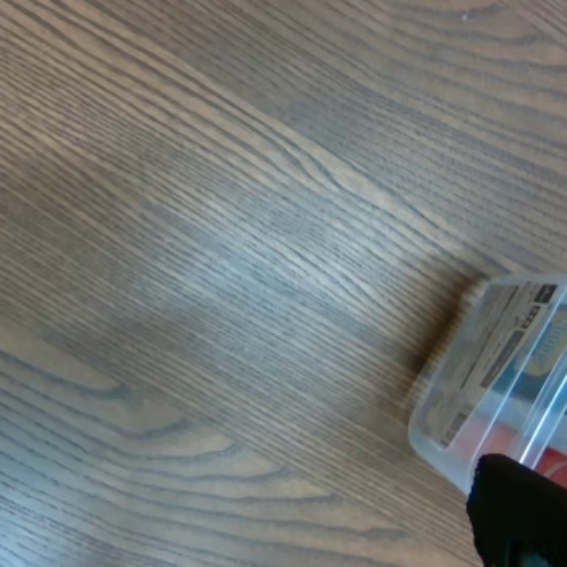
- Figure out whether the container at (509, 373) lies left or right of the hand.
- right
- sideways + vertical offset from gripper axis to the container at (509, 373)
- right 127 millimeters, down 61 millimeters
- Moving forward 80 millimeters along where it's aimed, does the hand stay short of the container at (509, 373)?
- yes
